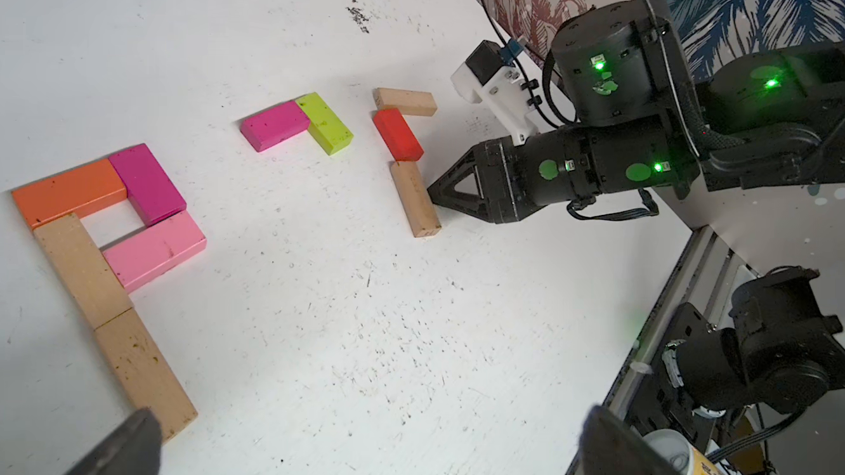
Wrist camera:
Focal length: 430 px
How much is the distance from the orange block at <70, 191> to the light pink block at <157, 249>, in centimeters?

approx 6.9 centimeters

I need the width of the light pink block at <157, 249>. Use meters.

0.032 meters or so.

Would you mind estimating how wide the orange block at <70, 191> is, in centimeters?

My estimate is 3.2 centimeters.

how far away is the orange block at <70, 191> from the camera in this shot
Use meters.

0.292 meters.

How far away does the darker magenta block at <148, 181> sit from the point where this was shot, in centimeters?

Depth: 31.7 centimeters.

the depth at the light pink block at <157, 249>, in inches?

11.6 inches or so.

